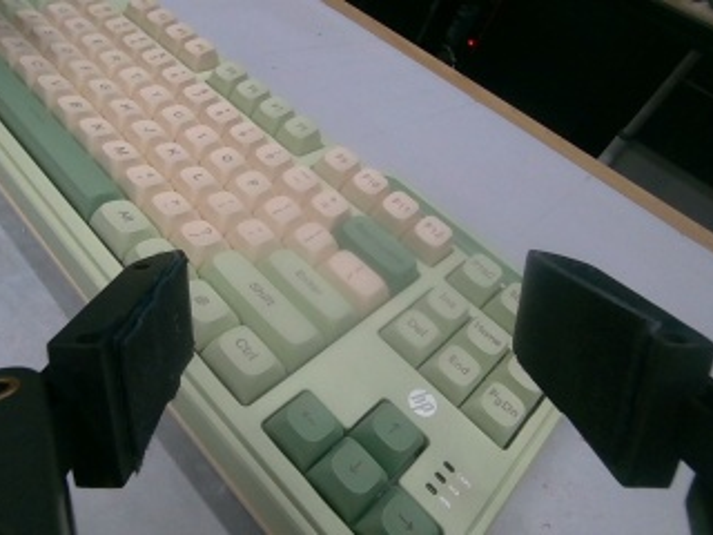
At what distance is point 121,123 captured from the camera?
0.690ft

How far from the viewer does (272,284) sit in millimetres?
178

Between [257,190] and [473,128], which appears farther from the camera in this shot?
[473,128]

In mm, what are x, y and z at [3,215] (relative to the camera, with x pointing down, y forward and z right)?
(-22, 186, -145)

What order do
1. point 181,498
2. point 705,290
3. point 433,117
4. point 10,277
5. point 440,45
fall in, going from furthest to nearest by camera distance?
point 440,45, point 433,117, point 705,290, point 10,277, point 181,498

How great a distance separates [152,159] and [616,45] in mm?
1647

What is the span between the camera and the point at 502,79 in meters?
1.786

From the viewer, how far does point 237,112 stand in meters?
0.249

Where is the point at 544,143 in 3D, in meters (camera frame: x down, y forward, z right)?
(-0.117, 0.473, 0.177)

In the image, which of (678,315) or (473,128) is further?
(473,128)

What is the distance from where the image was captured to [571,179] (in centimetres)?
39.4

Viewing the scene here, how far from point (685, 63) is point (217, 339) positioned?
1599 mm

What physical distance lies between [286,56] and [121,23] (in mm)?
151

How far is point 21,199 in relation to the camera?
0.179m

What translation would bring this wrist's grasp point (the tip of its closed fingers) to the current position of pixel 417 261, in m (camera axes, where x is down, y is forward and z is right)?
(-0.009, 0.099, 0.027)

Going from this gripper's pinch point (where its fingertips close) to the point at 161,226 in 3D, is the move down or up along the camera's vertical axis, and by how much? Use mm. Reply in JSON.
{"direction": "up", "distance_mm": 22}

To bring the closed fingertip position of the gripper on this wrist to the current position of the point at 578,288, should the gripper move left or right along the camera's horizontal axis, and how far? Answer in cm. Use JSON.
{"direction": "right", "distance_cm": 3.8}

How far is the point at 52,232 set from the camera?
0.555 ft

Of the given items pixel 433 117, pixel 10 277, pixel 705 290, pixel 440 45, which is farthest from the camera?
pixel 440 45

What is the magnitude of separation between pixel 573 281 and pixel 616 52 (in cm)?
169.6

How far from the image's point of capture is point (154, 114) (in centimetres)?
22.5

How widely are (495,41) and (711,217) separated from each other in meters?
0.902

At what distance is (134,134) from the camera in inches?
8.09

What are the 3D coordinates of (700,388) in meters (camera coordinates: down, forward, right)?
(0.017, 0.072, 0.048)

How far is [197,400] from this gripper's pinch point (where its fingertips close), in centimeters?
6.6

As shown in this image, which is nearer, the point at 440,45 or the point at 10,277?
the point at 10,277

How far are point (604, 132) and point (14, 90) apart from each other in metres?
1.663
